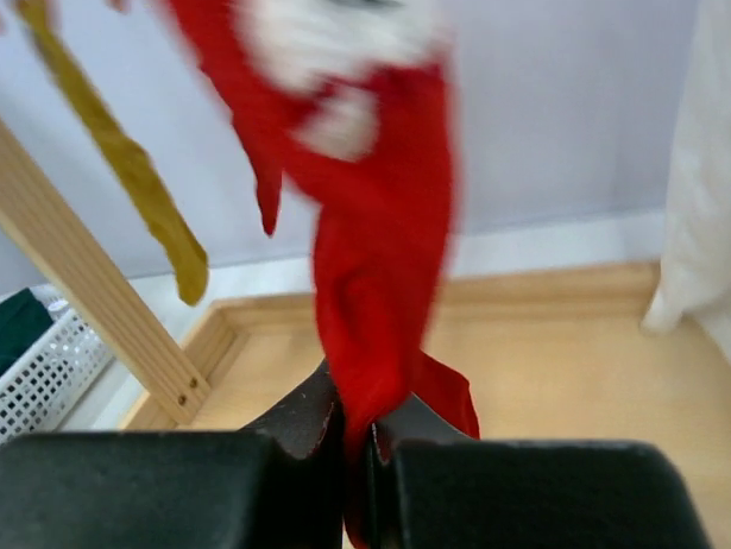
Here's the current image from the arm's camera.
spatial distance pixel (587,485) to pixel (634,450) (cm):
0.5
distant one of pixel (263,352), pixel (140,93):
pixel (140,93)
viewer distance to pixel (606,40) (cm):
43.7
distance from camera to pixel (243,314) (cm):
53.3
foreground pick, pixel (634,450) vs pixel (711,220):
pixel (634,450)
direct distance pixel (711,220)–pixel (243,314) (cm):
44.0
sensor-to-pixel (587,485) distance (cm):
3.1
